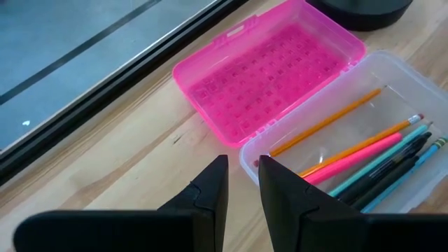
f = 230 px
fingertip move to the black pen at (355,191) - 121 millimetres right / 84 millimetres down / 97 millimetres forward.
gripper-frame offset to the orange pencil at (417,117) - 211 millimetres right / 23 millimetres down / 152 millimetres forward.
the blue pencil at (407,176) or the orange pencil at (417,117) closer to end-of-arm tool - The blue pencil.
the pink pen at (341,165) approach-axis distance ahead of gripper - 114 millimetres.
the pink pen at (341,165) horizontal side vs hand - Right.
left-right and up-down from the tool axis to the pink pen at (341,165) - 111 millimetres right / 63 millimetres down.
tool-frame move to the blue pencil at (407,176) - 177 millimetres right / 71 millimetres down / 105 millimetres forward.
